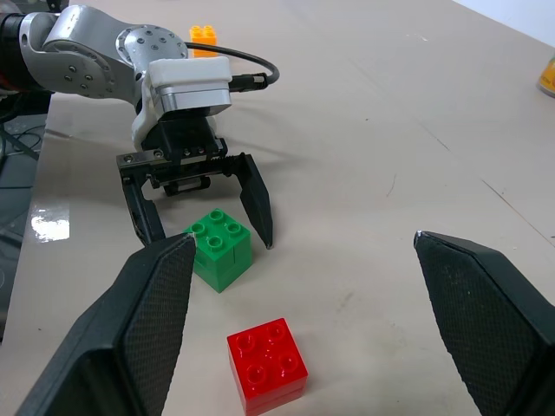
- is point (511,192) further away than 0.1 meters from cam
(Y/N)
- Y
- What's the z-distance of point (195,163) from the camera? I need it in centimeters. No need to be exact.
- Its depth is about 24 centimeters.
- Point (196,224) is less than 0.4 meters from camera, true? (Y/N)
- Y
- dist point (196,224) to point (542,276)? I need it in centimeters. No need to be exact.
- About 23 centimeters apart.
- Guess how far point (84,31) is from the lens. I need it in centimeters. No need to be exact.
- The camera is 23 centimeters from point (84,31).
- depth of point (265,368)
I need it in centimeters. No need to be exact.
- Approximately 15 centimeters.
